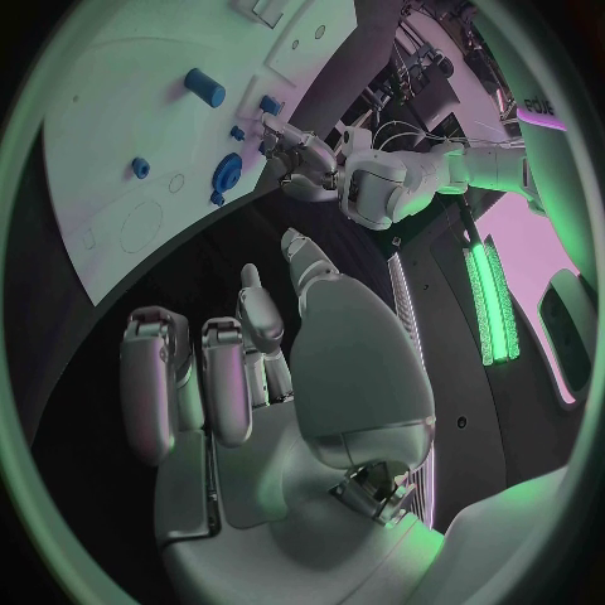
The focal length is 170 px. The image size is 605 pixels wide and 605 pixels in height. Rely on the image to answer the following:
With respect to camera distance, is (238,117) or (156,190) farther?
(238,117)

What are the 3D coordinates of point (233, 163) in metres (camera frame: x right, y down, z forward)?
(-0.101, -0.178, 0.226)

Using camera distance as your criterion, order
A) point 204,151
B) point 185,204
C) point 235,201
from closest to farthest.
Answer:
1. point 204,151
2. point 185,204
3. point 235,201

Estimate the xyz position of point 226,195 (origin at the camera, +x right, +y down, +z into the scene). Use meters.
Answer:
(-0.142, -0.170, 0.297)

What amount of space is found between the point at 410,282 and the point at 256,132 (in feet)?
7.53

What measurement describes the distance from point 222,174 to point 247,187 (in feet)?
0.47

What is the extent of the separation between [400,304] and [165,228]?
7.342ft

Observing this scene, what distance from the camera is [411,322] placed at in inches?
61.96

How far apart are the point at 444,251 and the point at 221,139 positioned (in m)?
2.47

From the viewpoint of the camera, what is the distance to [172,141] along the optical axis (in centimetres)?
11.5

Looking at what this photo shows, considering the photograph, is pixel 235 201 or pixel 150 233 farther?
pixel 235 201

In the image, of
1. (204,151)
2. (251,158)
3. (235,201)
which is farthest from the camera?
(235,201)

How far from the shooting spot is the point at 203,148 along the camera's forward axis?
0.16 metres

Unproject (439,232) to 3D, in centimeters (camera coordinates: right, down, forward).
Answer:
(207.9, -81.9, 189.9)

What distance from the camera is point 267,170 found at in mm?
391

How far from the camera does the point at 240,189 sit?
0.33 metres

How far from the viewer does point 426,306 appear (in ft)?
4.93

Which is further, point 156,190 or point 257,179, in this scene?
point 257,179

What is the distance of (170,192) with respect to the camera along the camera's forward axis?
161 mm

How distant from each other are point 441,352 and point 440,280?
2.511 ft

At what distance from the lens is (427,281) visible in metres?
1.67

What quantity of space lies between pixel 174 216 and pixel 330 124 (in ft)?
1.97

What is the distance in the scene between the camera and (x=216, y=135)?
0.16 metres
